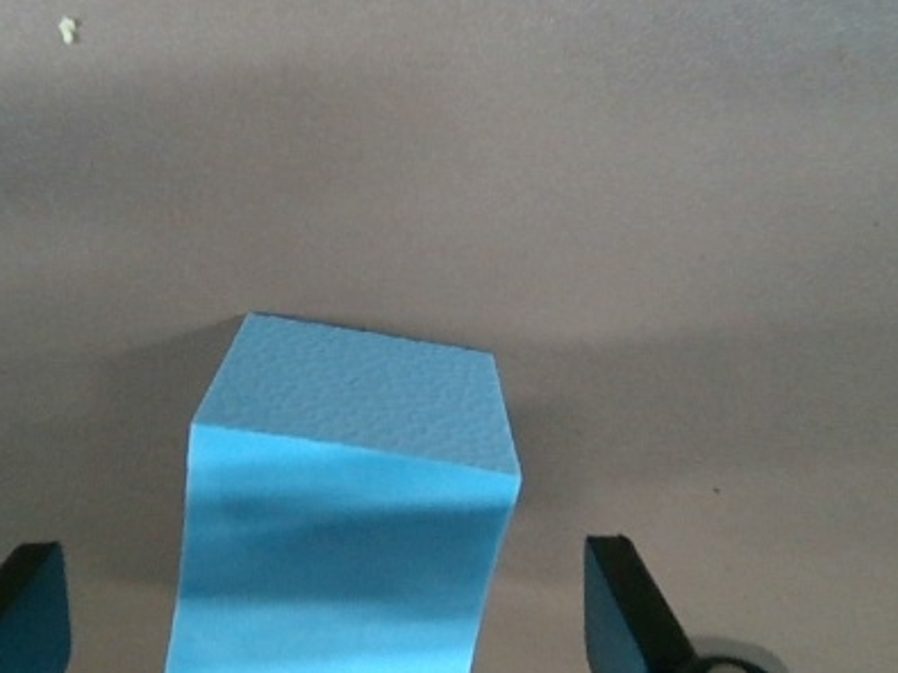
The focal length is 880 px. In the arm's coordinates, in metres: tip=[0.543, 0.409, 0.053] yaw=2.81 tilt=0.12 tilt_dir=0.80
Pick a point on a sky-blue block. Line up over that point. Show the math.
Sky-blue block: at (351, 458)
Going straight down, the gripper lands at: (327, 555)
Error right in the picture: about 0.005 m
Error up in the picture: about 0.023 m
Picture right, in the arm's axes = (cos(yaw), sin(yaw)) = (cos(2.81), sin(2.81)) = (-0.946, 0.326)
Picture up, in the arm's axes = (-sin(yaw), cos(yaw)) = (-0.326, -0.946)
Move = error right * picture right + error up * picture up = 0.005 * (-0.946, 0.326) + 0.023 * (-0.326, -0.946) = (-0.012, -0.020) m
Goal = tip + move = (0.543, 0.409) + (-0.012, -0.020) = (0.531, 0.389) m
Length of the move = sqrt((-0.012)^2 + (-0.020)^2) = 0.023 m
Lined up before moving (within 0.02 m)? 0.023 >= 0.02, so no
